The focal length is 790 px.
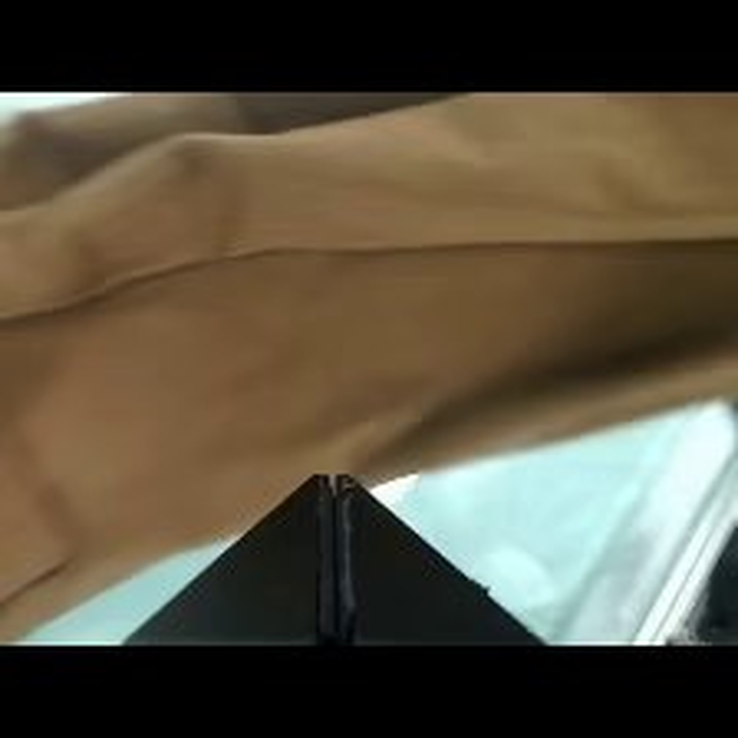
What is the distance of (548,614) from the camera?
43.8cm

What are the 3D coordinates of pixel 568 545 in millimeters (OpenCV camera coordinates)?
(127, 93, 448)

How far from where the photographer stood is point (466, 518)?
0.40 metres

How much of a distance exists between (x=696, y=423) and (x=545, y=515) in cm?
16.3

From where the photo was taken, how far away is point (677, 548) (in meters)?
0.52

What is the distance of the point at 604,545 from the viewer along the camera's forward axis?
469 millimetres

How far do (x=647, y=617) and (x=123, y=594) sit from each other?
0.34 metres

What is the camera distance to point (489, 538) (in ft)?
1.34

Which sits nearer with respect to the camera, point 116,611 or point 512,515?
point 116,611

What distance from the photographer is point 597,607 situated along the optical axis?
465 mm

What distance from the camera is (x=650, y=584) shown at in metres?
0.50

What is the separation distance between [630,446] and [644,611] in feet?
0.34

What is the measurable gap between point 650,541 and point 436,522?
0.19m

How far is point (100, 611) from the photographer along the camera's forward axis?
284 mm

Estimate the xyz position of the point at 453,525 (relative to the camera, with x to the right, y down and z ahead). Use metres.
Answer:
(0.054, 0.071, 0.393)

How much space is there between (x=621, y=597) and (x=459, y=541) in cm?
14.8

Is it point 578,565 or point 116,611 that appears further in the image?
point 578,565

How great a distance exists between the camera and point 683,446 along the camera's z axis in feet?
1.71

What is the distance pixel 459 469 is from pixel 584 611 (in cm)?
13.7

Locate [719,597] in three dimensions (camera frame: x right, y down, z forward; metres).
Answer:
(0.245, 0.141, 0.515)
